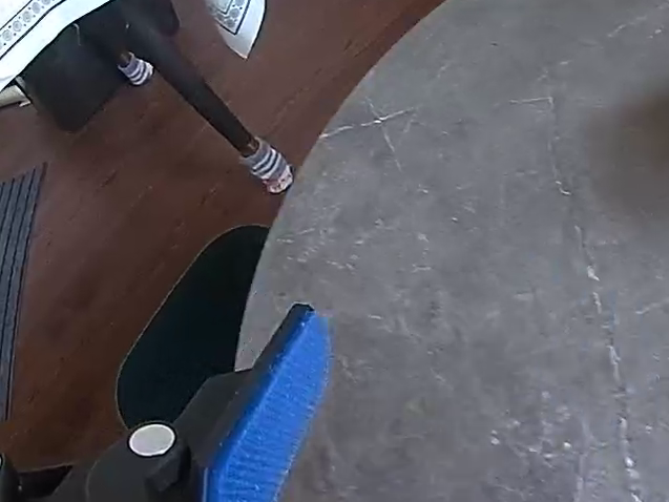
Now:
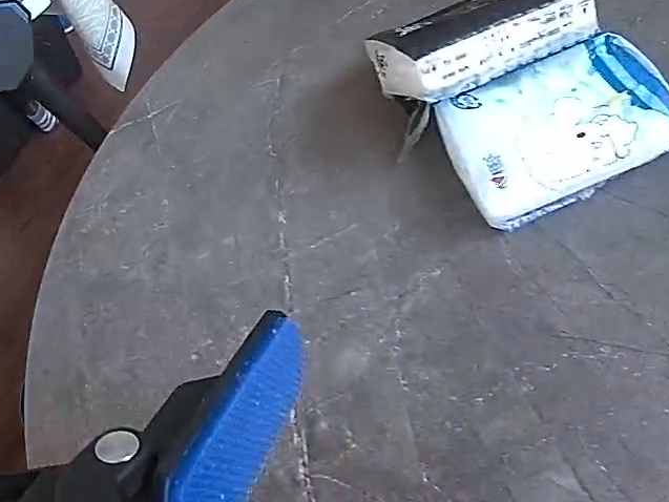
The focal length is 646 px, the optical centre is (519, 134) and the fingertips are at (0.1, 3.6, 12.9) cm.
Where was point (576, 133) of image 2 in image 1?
out of view
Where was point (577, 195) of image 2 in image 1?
out of view
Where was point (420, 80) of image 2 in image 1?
out of view
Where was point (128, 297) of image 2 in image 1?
[386, 356]
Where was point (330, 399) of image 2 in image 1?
out of view
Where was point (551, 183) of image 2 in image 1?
out of view
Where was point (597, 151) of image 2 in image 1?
out of view
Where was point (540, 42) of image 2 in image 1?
out of view
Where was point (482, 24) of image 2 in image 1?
out of view
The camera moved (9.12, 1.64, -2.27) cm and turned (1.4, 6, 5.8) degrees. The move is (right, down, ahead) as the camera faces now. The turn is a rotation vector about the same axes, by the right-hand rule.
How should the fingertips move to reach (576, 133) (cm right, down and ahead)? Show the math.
In image 1: out of view, so can't triangulate
Estimated depth ≈ 20.7 cm
Right of the camera = (x - centre x) × depth / focal length = (576 - 519) × 20.7 / 646 = 1.8 cm
Down from the camera = (y - centre y) × depth / focal length = (133 - 134) × 20.7 / 646 = 0.0 cm
From the fingertips = (right, down, depth) - fingertips = (1.8, 0.0, 20.7) - (0.1, 3.6, 12.9) = (1.7, -3.6, 7.8) cm
Would the fingertips close on that exact spot? no
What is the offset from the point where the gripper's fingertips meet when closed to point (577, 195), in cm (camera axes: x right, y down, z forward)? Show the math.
In image 1: out of view, so can't triangulate
Estimated depth ≈ 20.1 cm
Right of the camera = (x - centre x) × depth / focal length = (577 - 519) × 20.1 / 646 = 1.8 cm
Down from the camera = (y - centre y) × depth / focal length = (195 - 134) × 20.1 / 646 = 1.9 cm
From the fingertips = (right, down, depth) - fingertips = (1.8, 1.9, 20.1) - (0.1, 3.6, 12.9) = (1.7, -1.7, 7.2) cm
Would the fingertips close on that exact spot? no
